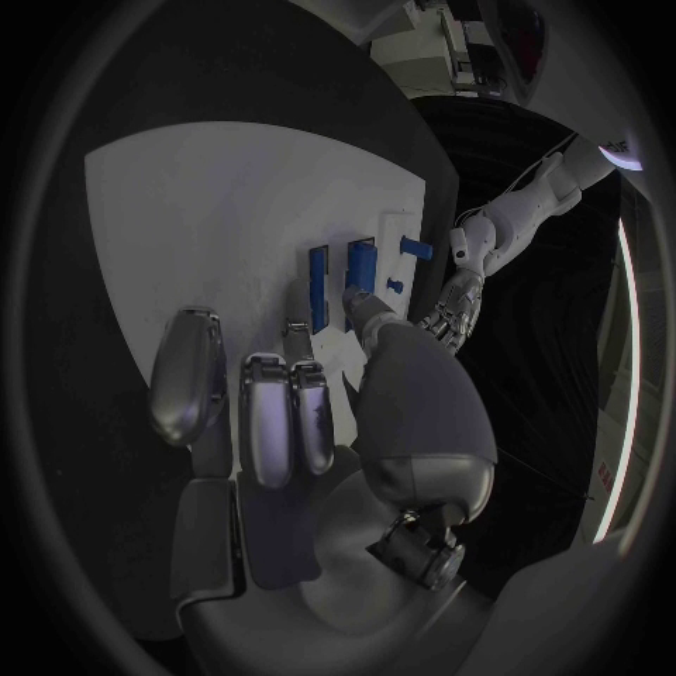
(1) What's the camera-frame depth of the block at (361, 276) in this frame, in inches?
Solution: 5.9
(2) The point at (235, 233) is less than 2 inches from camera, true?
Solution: Nope
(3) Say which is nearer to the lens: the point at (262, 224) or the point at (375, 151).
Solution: point at (262, 224)
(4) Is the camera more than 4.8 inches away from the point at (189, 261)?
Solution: Nope
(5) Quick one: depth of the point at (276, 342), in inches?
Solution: 5.6
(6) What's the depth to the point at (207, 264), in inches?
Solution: 3.4
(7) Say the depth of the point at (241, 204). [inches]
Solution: 3.5
